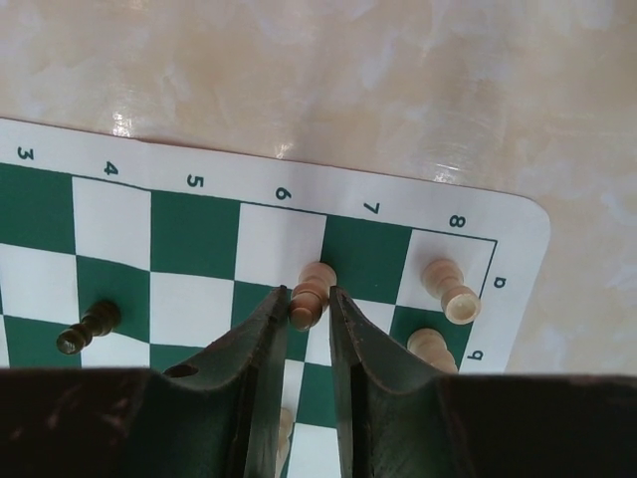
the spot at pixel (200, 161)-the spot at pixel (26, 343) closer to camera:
The spot at pixel (200, 161).
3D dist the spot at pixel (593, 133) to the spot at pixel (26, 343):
0.273 metres.
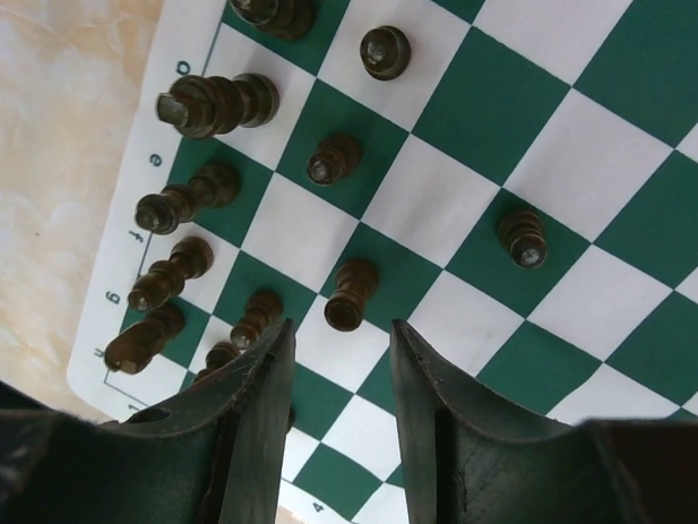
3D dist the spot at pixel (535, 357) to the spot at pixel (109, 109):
0.193 metres.
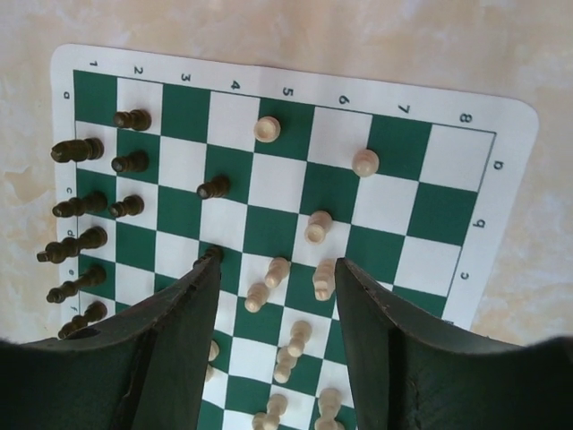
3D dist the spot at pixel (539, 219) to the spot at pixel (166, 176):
0.254 metres.
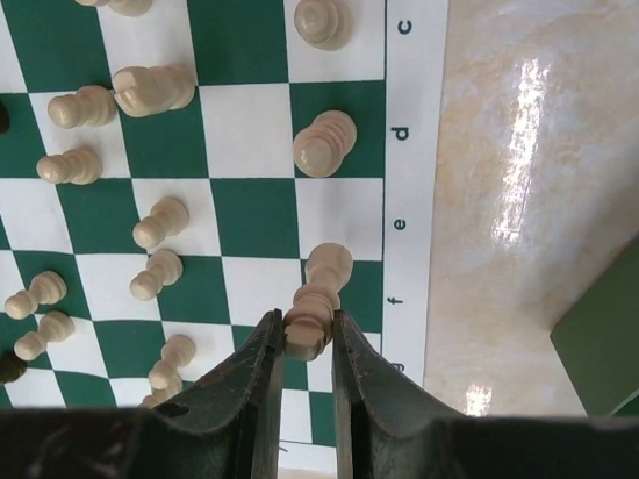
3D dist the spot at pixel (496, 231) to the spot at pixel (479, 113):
0.049 metres.
